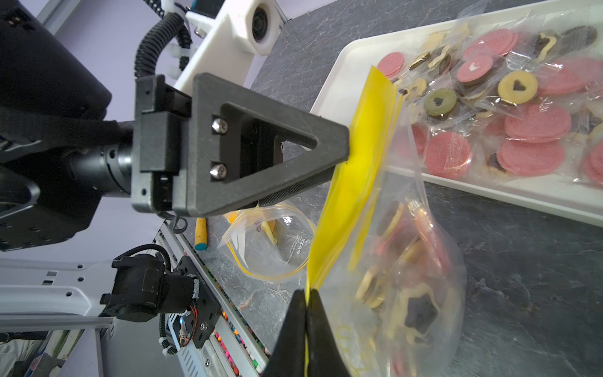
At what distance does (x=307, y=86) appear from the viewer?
0.49 meters

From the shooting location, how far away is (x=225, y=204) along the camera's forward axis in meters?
0.10

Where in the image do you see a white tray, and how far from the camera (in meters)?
(345, 81), 0.406 meters

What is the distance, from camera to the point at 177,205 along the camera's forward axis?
0.316 feet

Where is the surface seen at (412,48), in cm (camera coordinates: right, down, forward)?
(17.7, -20.2, 34.0)

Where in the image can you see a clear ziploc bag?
[408,260]

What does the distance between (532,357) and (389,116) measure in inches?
8.69

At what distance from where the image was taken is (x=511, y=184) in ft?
0.68

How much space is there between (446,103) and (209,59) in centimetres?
23.7

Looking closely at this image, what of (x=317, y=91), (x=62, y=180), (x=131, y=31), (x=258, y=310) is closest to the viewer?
(x=62, y=180)

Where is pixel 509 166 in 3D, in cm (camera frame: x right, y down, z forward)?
(20.0, -1.5, 20.4)

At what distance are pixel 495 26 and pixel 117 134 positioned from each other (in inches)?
16.04

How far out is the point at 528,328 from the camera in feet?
0.56

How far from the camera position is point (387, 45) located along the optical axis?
0.38 meters

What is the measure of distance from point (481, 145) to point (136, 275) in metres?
0.50

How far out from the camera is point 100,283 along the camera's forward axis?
0.31 meters

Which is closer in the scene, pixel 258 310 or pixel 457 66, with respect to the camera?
pixel 457 66

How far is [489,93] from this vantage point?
0.696 feet

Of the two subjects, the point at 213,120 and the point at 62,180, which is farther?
the point at 62,180
